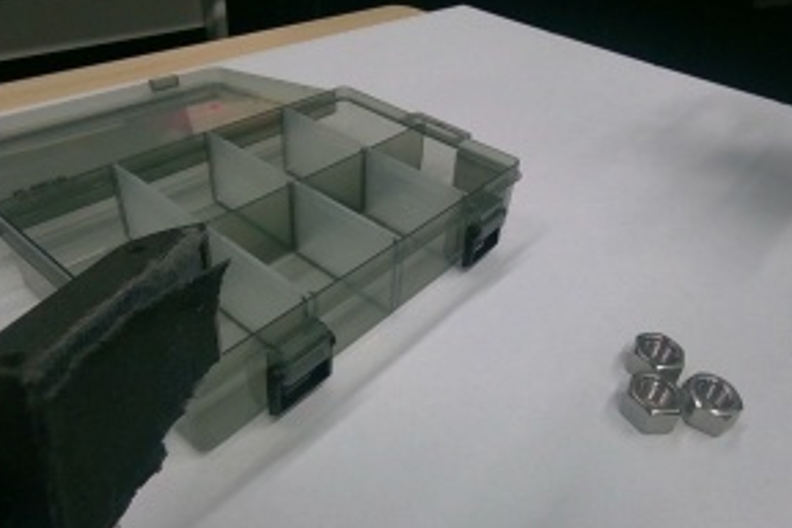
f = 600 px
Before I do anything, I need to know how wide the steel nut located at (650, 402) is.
0.021 m.
